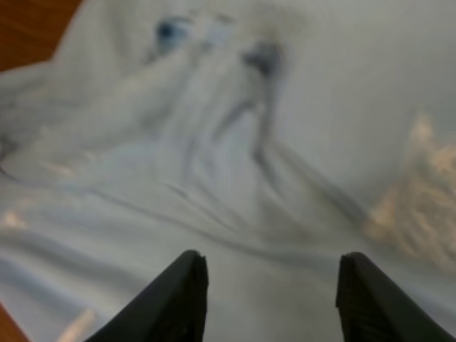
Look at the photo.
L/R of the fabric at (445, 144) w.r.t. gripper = Right
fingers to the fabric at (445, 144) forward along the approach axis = 3.6 inches
